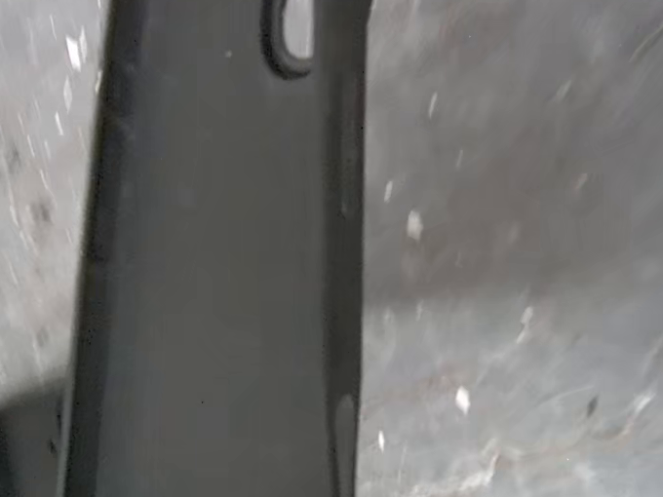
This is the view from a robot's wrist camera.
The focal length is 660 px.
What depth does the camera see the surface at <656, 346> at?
18.6 centimeters.

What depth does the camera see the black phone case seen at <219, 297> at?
11.8 centimeters.

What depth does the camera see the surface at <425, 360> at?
21.7 centimeters.

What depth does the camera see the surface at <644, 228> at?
19.0 centimeters.

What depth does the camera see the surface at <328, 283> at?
9.2 centimeters.

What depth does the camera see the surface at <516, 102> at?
21.0 centimeters.

